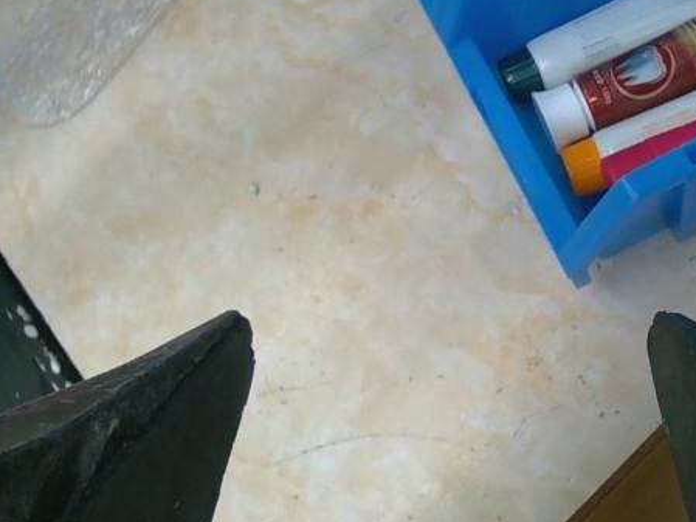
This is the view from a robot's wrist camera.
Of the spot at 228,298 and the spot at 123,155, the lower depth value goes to the spot at 228,298.
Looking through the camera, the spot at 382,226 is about 0.402 meters away.
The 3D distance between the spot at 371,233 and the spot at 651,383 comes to 0.180 meters.
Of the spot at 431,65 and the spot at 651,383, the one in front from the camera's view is the spot at 651,383.
